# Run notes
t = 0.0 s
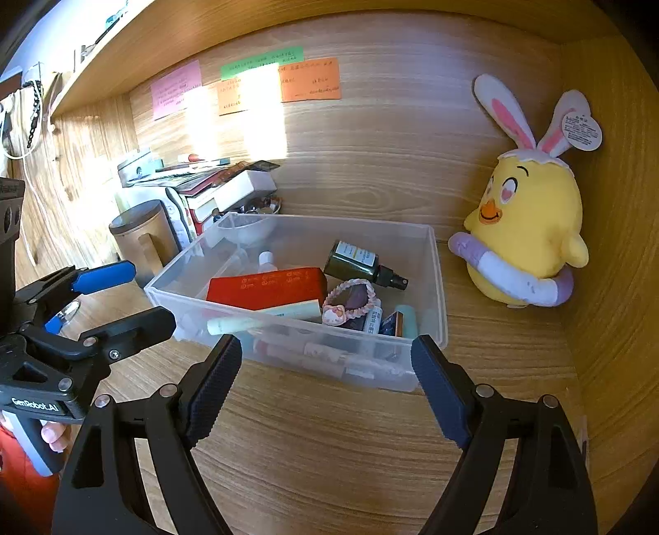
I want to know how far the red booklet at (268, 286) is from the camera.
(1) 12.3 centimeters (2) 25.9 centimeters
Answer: 2
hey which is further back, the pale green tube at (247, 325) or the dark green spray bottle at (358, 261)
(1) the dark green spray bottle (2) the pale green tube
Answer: 1
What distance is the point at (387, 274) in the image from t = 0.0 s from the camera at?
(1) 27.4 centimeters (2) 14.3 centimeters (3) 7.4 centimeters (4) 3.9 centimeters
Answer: 1
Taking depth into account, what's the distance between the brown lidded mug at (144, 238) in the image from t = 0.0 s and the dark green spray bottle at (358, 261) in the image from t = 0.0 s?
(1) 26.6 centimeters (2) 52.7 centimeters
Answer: 1
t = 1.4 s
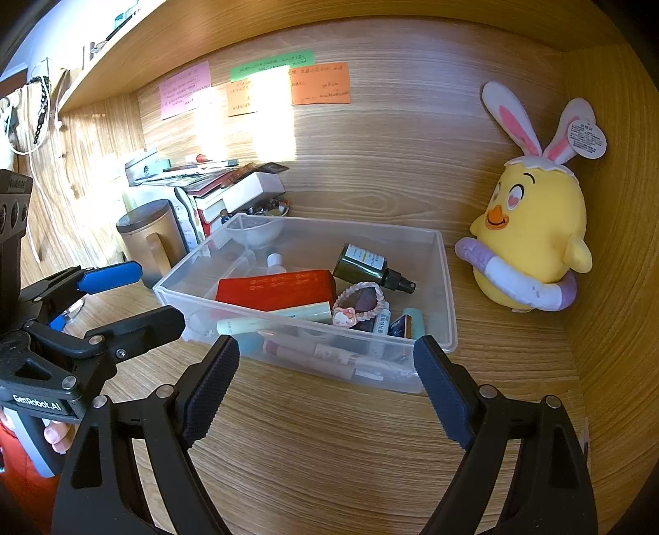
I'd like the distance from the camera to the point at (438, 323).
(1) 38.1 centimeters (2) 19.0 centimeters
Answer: 2
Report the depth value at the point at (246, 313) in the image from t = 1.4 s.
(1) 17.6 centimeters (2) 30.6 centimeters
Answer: 1
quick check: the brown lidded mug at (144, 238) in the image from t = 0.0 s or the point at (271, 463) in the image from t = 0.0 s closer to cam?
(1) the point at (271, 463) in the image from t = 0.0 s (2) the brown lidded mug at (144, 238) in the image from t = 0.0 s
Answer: 1
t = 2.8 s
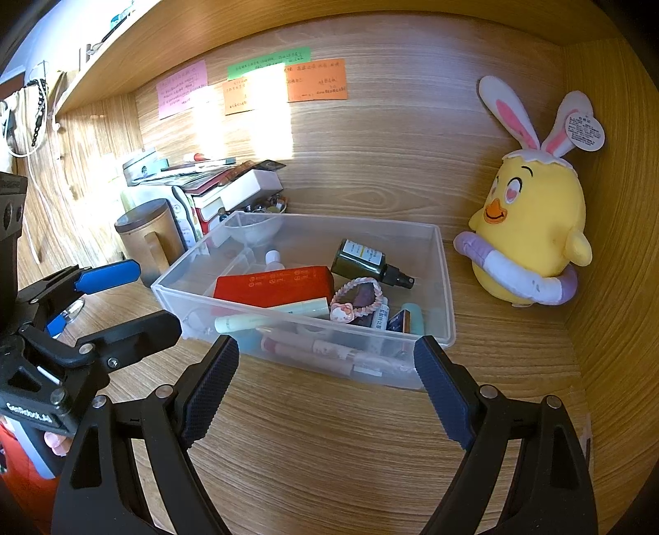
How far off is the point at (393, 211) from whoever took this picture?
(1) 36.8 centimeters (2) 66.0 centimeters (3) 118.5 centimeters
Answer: 1
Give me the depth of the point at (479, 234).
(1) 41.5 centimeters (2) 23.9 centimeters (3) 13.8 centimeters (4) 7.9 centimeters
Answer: 2
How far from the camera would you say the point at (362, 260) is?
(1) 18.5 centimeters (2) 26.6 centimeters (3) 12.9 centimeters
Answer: 2
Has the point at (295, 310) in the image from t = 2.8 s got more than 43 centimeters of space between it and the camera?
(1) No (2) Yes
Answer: 1
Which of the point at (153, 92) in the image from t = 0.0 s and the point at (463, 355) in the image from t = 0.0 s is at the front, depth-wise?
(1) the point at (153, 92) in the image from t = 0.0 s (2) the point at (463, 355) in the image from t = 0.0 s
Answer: 2
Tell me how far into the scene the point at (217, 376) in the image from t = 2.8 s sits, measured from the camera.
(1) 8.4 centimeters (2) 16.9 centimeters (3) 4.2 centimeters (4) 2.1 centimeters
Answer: 1
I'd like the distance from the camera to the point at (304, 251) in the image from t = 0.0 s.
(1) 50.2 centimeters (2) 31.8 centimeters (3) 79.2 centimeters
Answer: 2
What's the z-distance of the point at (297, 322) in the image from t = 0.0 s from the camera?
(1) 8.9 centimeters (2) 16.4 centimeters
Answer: 2
